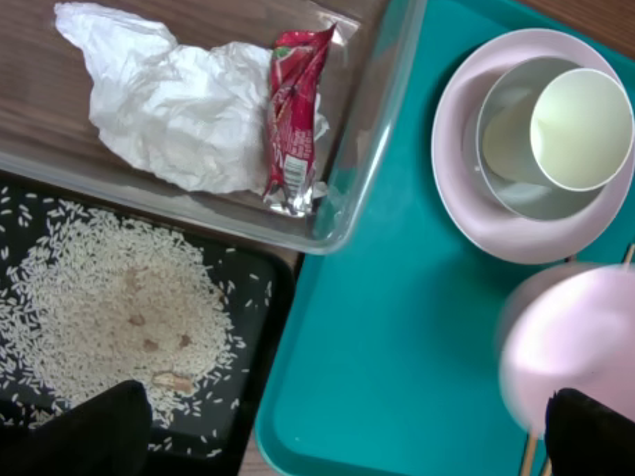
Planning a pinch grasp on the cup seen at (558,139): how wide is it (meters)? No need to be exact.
Approximately 0.09 m.

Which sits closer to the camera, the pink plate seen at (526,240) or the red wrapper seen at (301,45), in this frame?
The closer one is the red wrapper.

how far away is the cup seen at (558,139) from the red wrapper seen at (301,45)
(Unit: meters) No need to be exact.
Approximately 0.19 m.

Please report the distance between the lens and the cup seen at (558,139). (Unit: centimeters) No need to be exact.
The cup seen at (558,139) sits about 29 cm away.

